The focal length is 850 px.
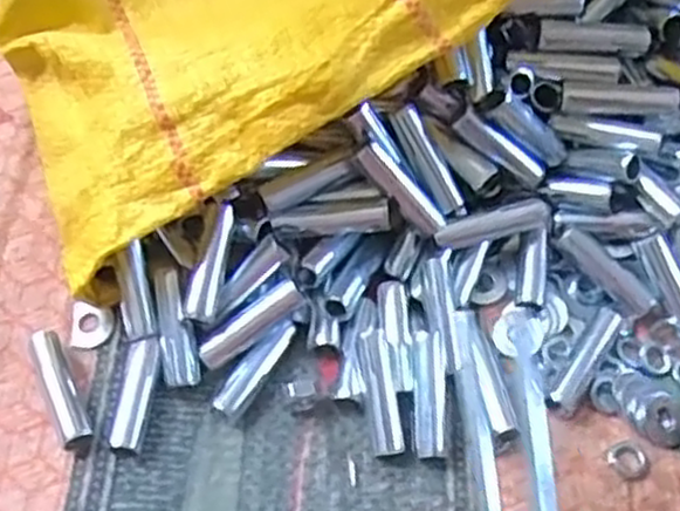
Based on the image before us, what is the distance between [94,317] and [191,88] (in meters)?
0.094

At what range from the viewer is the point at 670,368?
31.8 centimetres

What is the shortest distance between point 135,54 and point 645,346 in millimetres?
212

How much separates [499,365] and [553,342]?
0.023 metres

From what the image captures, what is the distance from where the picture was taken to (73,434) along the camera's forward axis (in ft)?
0.923

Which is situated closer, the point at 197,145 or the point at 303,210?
the point at 197,145

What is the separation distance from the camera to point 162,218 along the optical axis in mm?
281

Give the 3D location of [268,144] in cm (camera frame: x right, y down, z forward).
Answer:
(-2.3, -3.5, 27.2)

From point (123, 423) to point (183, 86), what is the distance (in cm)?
11.5

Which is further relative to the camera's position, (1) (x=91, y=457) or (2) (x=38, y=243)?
(2) (x=38, y=243)

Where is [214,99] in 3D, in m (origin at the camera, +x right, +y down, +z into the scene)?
(-0.041, -0.052, 0.280)

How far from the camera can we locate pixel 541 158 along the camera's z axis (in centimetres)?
33.0

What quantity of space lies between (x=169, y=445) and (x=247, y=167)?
10.0cm

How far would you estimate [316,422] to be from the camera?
30.0cm

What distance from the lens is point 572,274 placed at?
33.4 centimetres

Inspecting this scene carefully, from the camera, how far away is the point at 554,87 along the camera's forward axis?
332 mm

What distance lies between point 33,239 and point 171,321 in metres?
0.070

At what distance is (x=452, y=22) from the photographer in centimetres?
27.6

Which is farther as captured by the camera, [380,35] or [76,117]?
[76,117]

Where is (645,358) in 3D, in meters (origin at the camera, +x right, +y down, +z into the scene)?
(0.113, 0.038, 0.318)

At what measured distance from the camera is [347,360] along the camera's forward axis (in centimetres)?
30.6
